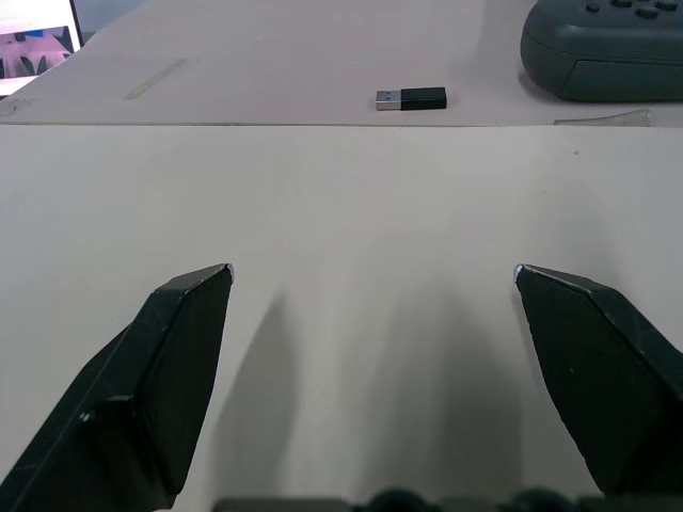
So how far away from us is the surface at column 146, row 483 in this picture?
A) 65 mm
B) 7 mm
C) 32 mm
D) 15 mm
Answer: A
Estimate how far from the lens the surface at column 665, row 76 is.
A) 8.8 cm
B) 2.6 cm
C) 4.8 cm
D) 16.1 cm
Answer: D
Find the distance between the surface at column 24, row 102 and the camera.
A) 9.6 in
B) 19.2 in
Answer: A
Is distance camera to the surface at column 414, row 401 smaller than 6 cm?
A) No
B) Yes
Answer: A
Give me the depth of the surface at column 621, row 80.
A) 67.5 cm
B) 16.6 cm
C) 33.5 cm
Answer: B
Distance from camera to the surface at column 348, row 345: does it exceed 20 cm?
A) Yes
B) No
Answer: B
